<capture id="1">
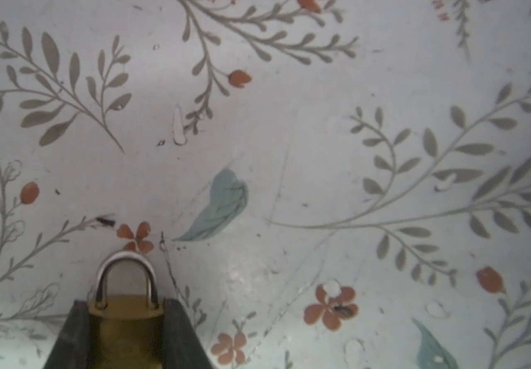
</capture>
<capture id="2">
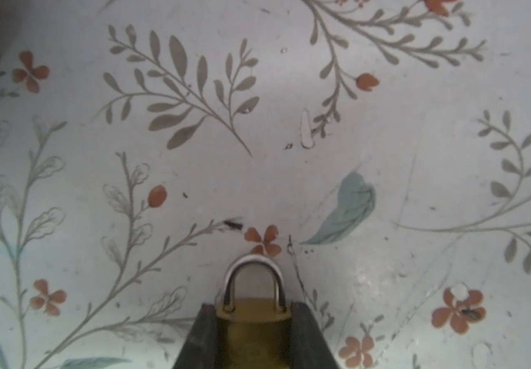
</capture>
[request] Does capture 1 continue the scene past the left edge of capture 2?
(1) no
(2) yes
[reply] 1
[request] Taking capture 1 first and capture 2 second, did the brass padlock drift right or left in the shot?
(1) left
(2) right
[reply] 2
